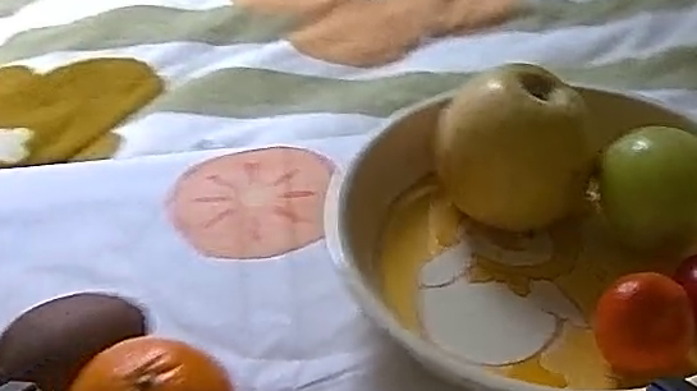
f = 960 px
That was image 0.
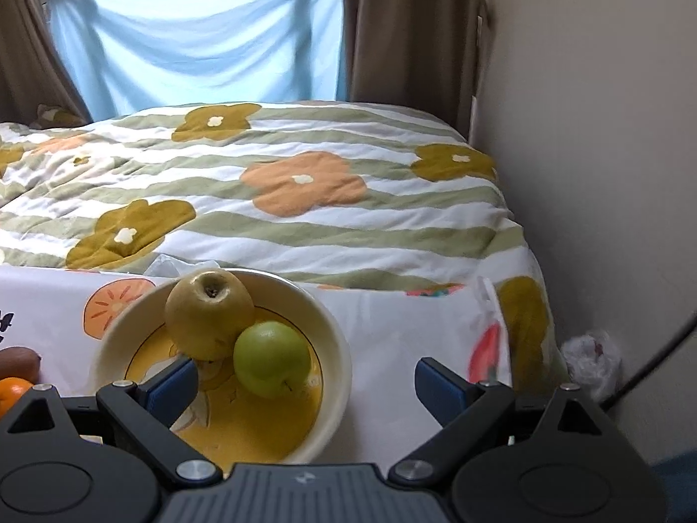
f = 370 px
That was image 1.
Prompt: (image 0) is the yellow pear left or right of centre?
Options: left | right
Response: right

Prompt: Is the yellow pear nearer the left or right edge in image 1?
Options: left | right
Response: left

